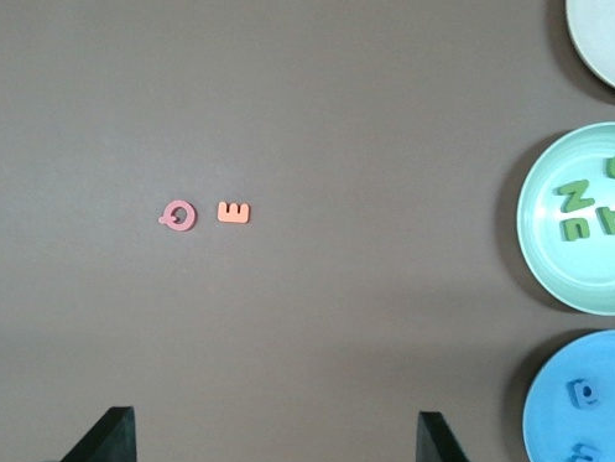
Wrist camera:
Query: What is the distance between the camera and the surface at (146,323)? Reply in plain English.
Result: Estimated at 518 mm.
Query: What's the range from the camera to the surface at (16,285)? Reply in plain English.
Result: It's about 519 mm away.
Query: Camera-to-surface at (66,436) range? Reply in plain English.
Result: Somewhere near 517 mm.
Query: What's the depth to the surface at (88,129)? Reply in plain English.
Result: Looks like 520 mm.
